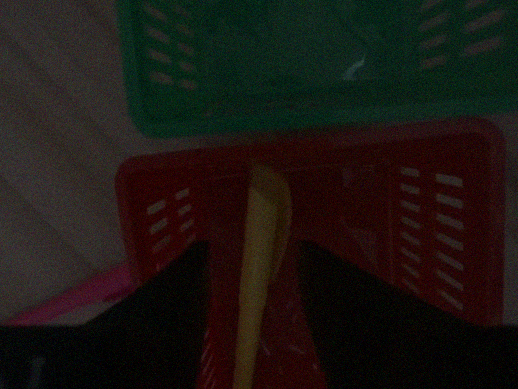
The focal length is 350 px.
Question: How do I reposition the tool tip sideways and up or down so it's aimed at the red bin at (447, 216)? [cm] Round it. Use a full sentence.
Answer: The gripper is lined up with the red bin at (447, 216) once it moves 7 centimetres right and 1 centimetre up.

